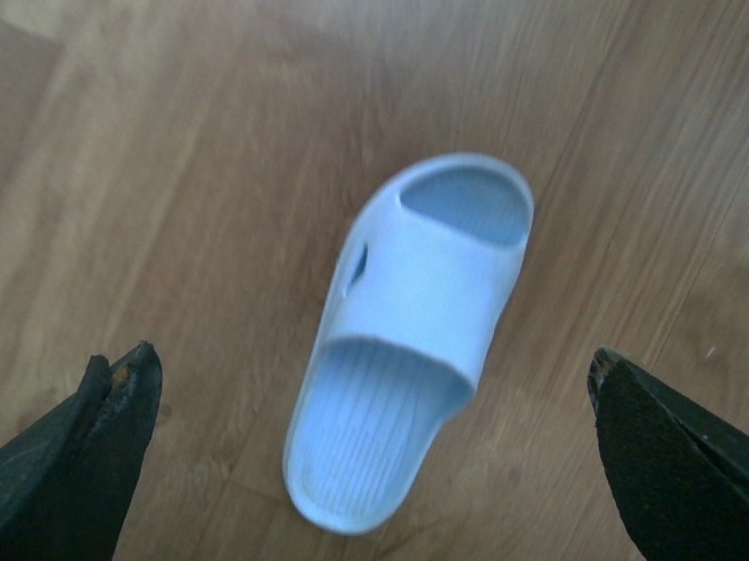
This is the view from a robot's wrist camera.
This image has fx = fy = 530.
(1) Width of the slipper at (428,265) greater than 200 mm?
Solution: no
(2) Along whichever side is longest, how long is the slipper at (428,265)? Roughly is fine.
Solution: Roughly 25 cm at its longest.
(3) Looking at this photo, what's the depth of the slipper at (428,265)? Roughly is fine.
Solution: It's about 29 cm away.
